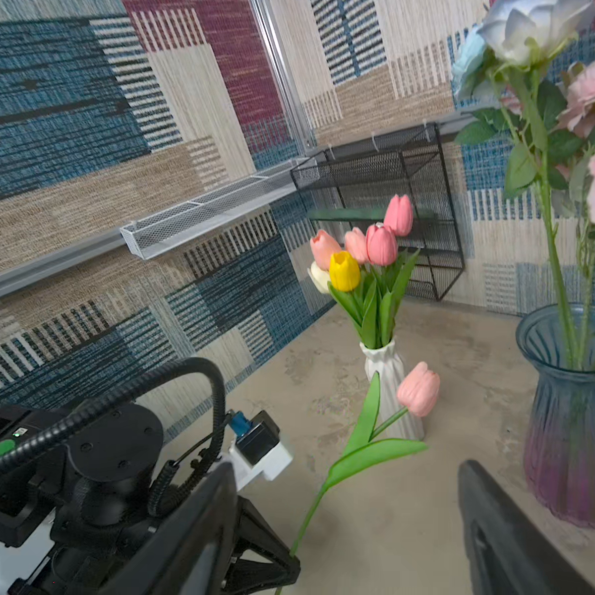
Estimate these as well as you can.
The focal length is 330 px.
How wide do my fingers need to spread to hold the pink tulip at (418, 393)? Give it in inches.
Approx. 1.8 inches
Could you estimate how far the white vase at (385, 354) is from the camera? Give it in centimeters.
Approx. 44.8 centimeters
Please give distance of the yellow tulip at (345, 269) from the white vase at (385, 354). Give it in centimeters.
Approx. 14.1 centimeters
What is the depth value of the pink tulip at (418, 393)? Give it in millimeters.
Approx. 342 millimeters
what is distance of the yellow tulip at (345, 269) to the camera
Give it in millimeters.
Approx. 362 millimeters
